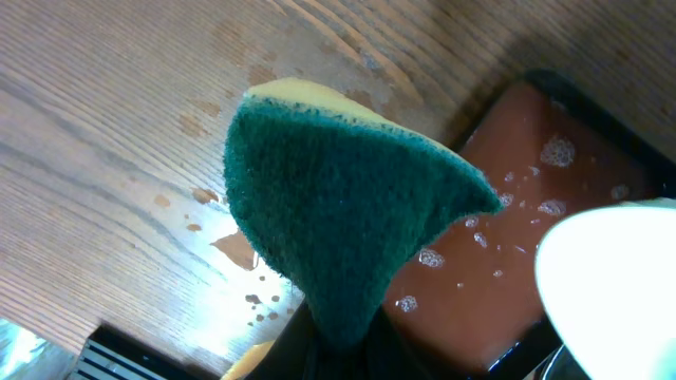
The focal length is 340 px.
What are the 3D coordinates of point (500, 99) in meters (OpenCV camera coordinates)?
(0.132, -0.075, 0.283)

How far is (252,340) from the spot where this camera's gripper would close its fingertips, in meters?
0.326

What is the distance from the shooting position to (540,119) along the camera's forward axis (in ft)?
0.936

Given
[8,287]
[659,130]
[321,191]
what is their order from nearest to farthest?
[321,191]
[659,130]
[8,287]

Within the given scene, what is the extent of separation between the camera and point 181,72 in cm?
30.2

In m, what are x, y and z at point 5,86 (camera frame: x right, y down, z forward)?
(-0.311, -0.097, 0.315)

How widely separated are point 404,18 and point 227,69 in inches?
6.13

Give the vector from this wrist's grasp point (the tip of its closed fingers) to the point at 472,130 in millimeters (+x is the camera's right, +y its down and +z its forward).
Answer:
(115, -85, 200)

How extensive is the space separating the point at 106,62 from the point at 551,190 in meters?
0.413

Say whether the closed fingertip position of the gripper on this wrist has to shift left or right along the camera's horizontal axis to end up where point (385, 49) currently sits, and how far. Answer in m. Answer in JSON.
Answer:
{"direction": "right", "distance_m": 0.038}

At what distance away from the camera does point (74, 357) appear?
15.86 inches

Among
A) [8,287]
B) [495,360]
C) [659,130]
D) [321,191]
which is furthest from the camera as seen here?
[8,287]

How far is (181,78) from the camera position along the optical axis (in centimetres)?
30.4

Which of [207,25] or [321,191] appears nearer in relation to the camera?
[321,191]

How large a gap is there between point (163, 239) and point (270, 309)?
5.24 inches

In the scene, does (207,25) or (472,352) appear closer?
(207,25)

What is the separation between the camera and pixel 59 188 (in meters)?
0.341

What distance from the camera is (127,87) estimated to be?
0.309 meters

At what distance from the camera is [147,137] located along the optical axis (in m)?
0.320

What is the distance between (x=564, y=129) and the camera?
28.6 cm

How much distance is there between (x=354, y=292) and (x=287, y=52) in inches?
10.45

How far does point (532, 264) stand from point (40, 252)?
1.659ft

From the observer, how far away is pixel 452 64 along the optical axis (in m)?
0.286

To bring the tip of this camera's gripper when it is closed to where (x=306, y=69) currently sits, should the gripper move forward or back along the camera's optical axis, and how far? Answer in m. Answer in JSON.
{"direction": "forward", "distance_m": 0.199}

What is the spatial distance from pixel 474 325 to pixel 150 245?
1.119 feet

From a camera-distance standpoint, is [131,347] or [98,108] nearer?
[98,108]

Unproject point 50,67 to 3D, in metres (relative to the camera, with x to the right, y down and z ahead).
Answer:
(-0.264, -0.112, 0.308)
